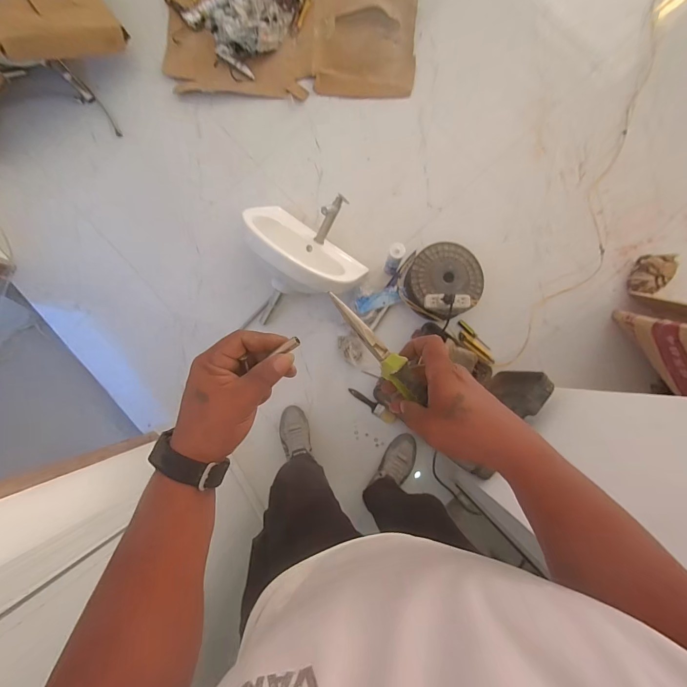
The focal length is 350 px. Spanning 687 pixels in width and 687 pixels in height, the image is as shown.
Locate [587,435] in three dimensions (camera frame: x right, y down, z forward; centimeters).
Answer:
(56.2, 21.3, 80.7)

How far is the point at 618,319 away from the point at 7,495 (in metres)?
1.81

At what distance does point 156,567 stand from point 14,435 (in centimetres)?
171.1

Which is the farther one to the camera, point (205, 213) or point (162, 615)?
point (205, 213)

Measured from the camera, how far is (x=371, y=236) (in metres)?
1.37

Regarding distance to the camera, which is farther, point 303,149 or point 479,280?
point 303,149

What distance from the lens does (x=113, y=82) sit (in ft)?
4.70

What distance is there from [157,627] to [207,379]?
7.54 inches

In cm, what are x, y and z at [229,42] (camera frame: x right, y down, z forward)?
(-46.7, -123.4, 143.6)

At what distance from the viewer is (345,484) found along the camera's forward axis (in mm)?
1256

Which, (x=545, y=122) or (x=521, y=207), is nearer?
(x=521, y=207)

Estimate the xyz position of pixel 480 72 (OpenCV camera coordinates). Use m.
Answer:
(0.596, -1.175, 1.520)

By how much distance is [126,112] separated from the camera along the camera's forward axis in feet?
4.70

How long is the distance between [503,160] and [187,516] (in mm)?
1614

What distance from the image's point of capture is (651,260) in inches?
51.73

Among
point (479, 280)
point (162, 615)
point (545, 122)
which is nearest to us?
point (162, 615)

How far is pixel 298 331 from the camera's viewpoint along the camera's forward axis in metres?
1.28

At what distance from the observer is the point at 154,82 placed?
4.753 feet

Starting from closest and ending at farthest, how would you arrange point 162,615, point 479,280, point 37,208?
point 162,615, point 479,280, point 37,208

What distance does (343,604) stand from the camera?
0.29 meters

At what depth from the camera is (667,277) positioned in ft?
4.21

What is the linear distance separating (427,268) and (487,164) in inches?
23.01

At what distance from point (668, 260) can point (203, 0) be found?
215.1 centimetres
